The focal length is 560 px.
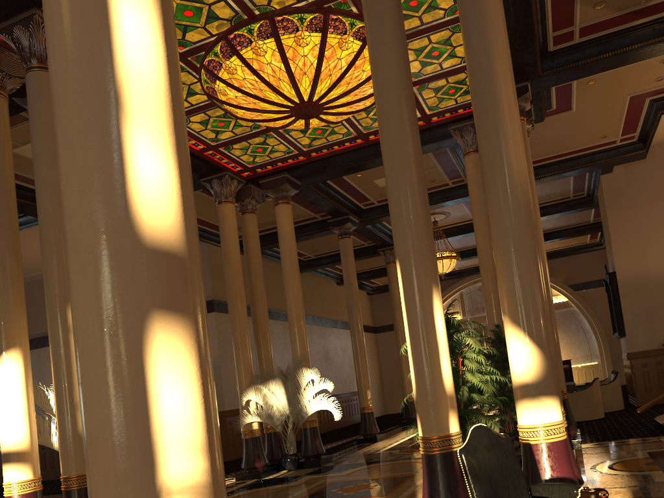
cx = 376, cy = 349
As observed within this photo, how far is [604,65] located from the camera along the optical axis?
350 inches

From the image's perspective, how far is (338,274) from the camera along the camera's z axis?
2307cm

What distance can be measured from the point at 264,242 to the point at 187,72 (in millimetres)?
8392

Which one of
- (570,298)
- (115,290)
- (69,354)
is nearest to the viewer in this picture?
(115,290)

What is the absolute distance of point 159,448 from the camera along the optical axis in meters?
1.41

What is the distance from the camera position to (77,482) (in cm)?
586

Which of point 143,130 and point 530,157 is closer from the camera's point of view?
point 143,130

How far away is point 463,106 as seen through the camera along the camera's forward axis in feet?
33.2

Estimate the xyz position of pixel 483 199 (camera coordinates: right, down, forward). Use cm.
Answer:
(189, -270, 1016)

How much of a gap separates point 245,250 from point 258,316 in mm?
1414

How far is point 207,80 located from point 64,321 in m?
4.14

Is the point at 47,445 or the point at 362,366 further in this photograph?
the point at 362,366

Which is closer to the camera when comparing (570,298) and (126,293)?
(126,293)

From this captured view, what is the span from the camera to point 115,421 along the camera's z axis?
4.60 ft

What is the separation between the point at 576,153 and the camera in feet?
43.9

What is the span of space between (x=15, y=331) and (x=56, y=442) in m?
1.35

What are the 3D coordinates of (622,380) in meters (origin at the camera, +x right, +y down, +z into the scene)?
(10.64, 1.36, 24.35)

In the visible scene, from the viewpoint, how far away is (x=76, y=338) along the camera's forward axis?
147 cm

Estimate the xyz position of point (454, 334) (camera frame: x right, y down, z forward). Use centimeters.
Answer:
(73, -14, 533)

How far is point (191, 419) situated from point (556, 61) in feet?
30.8

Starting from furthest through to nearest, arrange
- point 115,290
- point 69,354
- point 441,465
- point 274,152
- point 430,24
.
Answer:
1. point 274,152
2. point 430,24
3. point 69,354
4. point 441,465
5. point 115,290

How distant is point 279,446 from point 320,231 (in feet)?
22.5

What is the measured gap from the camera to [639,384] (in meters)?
13.9
